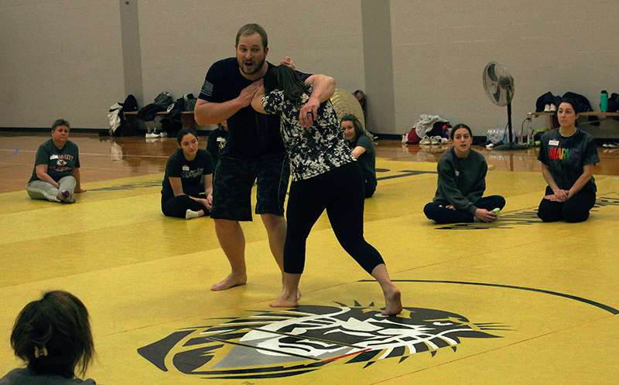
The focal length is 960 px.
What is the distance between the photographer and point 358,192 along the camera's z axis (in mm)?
5625

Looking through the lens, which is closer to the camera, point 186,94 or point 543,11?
point 543,11

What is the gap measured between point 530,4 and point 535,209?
7371 mm

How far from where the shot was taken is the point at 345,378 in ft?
15.0

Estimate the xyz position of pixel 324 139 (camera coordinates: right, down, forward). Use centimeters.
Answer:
(9, -31, 559)

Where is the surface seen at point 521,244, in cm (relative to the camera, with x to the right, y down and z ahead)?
(167, 41, 761)

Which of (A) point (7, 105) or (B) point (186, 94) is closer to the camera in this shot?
(B) point (186, 94)

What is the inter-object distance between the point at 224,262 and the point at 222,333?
2.14m

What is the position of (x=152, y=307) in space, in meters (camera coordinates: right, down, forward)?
(-1.01, 0.74, 6.21)

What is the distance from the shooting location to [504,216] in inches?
358

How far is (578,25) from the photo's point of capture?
600 inches

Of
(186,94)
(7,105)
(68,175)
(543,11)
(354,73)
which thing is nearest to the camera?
(68,175)

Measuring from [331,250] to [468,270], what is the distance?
1.43m

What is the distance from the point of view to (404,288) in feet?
20.7

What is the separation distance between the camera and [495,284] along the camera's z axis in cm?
629

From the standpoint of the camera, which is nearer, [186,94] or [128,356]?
[128,356]

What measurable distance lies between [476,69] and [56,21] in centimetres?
1309

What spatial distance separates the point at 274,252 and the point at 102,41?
19.3m

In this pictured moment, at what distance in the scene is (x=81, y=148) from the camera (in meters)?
21.0

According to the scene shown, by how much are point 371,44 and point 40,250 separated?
11111 mm

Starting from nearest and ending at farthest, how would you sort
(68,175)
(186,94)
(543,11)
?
(68,175), (543,11), (186,94)

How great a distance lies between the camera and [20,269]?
25.2ft

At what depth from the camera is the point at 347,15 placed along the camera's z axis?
18.8 metres
